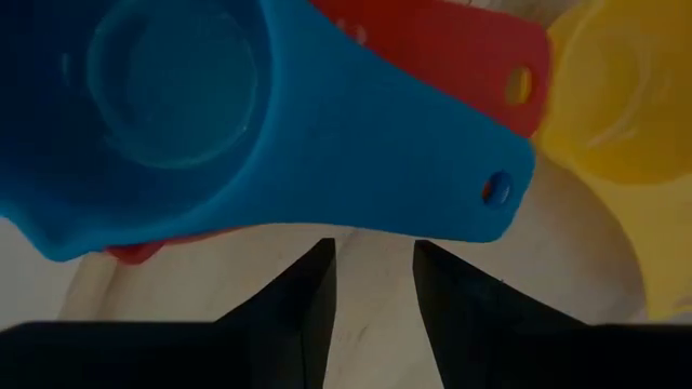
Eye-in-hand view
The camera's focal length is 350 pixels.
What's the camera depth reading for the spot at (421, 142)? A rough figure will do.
~7 cm
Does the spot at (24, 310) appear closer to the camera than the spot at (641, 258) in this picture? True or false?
False
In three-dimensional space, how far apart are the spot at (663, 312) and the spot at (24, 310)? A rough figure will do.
~27 cm
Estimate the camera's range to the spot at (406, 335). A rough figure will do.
~17 cm
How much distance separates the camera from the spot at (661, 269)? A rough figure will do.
~13 cm
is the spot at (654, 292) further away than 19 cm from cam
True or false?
False
